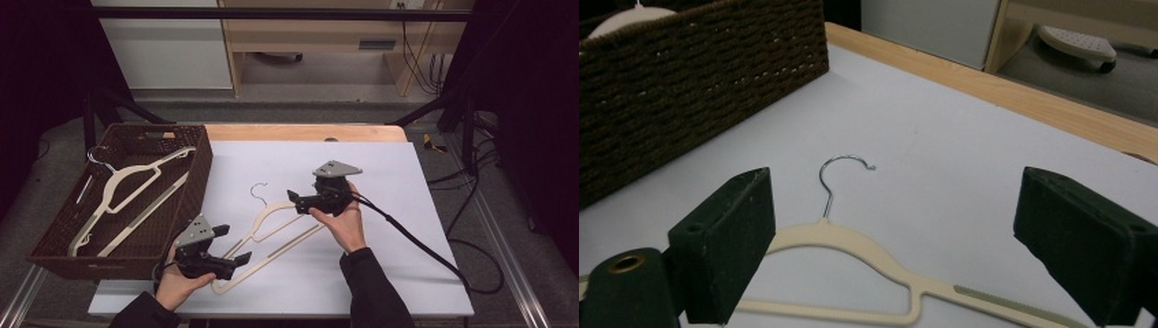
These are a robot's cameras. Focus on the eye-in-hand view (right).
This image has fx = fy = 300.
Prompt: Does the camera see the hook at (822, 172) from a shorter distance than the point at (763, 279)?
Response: No

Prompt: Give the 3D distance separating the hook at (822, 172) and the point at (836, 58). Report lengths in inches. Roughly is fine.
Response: 9

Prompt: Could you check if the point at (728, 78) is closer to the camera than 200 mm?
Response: No

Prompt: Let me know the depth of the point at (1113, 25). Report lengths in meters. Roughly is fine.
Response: 1.03

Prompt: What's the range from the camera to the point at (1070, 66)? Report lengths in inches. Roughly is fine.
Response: 60

